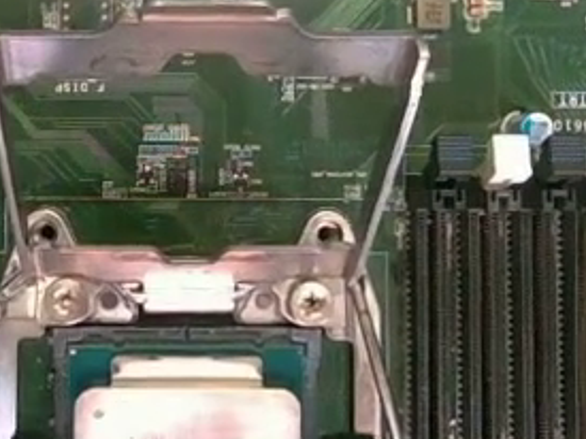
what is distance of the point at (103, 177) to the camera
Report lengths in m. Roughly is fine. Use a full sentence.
Along the camera's viewing axis, the point at (103, 177) is 0.16 meters out.
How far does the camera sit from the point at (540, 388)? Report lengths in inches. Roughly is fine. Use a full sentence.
The point at (540, 388) is at a depth of 7 inches.
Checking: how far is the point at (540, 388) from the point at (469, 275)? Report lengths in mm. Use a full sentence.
The segment joining the point at (540, 388) and the point at (469, 275) has a length of 25 millimeters.
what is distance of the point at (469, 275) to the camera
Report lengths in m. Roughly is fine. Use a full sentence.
The point at (469, 275) has a depth from the camera of 0.17 meters.
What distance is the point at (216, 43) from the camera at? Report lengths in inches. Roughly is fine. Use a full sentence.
Looking through the camera, the point at (216, 43) is about 7 inches away.
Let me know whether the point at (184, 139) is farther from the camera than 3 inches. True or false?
True
